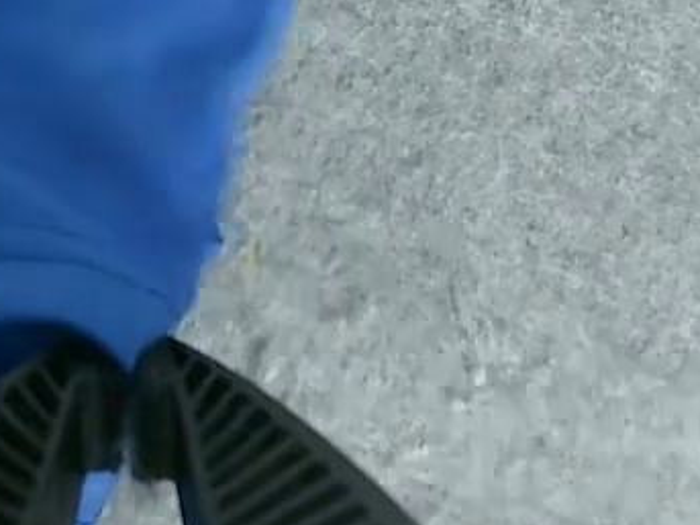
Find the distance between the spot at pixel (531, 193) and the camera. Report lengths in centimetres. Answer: 28.4
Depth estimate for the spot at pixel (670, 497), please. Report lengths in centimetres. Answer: 29.2
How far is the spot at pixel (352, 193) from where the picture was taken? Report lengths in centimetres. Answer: 27.5
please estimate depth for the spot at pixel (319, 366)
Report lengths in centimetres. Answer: 27.5
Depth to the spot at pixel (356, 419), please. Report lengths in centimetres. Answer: 27.8
